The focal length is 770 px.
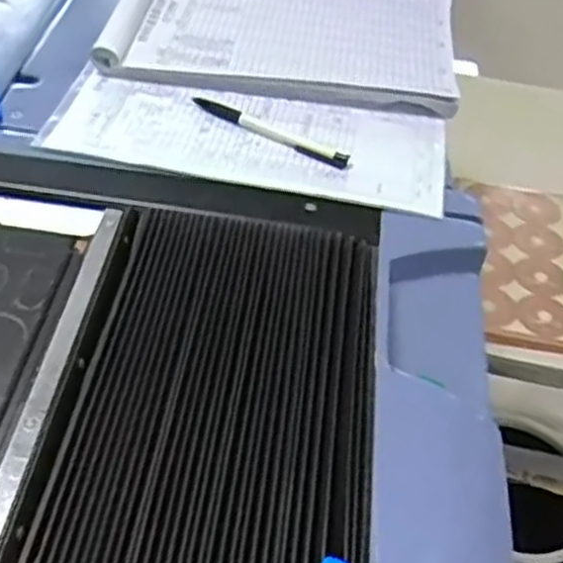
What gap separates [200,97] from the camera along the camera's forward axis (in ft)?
2.05

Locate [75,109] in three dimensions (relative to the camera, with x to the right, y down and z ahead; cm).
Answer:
(-16.2, -13.5, 60.8)

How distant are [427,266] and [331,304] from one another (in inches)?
3.60

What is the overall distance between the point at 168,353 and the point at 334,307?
107 mm

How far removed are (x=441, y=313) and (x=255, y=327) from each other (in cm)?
13.4

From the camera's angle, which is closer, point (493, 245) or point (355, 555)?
point (355, 555)

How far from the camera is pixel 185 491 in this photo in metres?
0.39

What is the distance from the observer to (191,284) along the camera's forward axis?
489 mm

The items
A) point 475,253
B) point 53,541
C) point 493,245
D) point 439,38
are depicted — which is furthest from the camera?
point 493,245

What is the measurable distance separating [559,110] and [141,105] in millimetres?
726

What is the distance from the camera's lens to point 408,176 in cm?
58.5

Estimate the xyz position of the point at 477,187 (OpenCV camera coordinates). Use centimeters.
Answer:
(22.7, -10.9, 91.7)

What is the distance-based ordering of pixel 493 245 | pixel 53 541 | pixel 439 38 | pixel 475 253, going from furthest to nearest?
pixel 493 245
pixel 439 38
pixel 475 253
pixel 53 541

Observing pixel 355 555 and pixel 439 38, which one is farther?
pixel 439 38

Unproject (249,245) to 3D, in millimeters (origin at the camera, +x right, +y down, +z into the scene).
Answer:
(-21, -24, 520)

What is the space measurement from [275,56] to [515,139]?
0.68m

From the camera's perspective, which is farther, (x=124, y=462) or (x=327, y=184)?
(x=327, y=184)

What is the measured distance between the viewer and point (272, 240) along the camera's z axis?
1.718 feet

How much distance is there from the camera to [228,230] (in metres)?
0.53

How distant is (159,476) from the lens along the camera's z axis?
0.40 meters

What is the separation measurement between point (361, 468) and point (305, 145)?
0.28 meters

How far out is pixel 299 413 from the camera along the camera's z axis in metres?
0.42

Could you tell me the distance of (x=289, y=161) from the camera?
585mm
